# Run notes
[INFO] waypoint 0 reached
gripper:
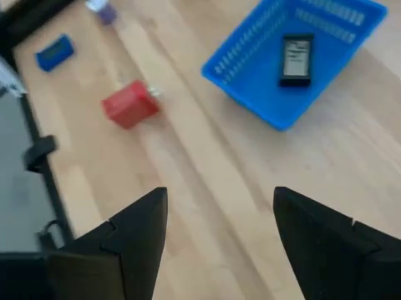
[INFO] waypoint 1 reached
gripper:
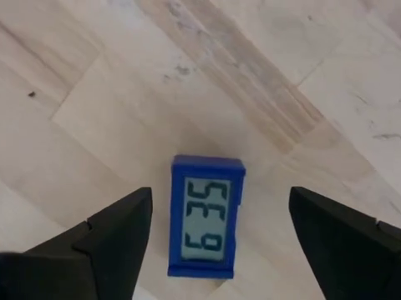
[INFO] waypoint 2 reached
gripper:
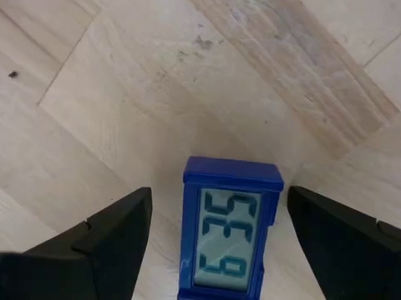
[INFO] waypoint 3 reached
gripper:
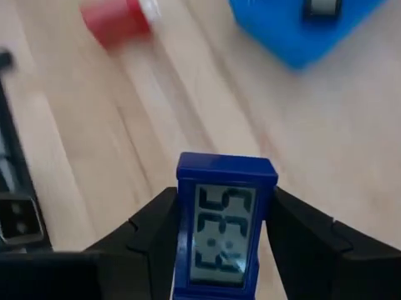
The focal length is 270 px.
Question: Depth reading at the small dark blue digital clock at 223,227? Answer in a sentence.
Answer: Relative to the camera, the small dark blue digital clock at 223,227 sits at a depth of 3.8 inches.

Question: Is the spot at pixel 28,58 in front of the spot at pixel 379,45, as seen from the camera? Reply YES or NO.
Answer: NO

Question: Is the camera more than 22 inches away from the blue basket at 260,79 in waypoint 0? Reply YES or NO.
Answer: NO

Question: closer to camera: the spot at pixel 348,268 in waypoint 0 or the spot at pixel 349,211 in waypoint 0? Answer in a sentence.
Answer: Between the spot at pixel 348,268 in waypoint 0 and the spot at pixel 349,211 in waypoint 0, the one closer to the camera is the spot at pixel 348,268 in waypoint 0.

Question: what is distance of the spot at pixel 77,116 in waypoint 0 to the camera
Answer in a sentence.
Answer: By my estimate, the spot at pixel 77,116 in waypoint 0 is 15.7 inches from the camera.

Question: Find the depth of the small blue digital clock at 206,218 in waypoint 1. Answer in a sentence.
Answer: Relative to the camera, the small blue digital clock at 206,218 in waypoint 1 sits at a depth of 5.3 inches.

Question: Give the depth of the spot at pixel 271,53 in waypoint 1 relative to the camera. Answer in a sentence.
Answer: The spot at pixel 271,53 in waypoint 1 lies at roughly 5.1 inches from the camera.

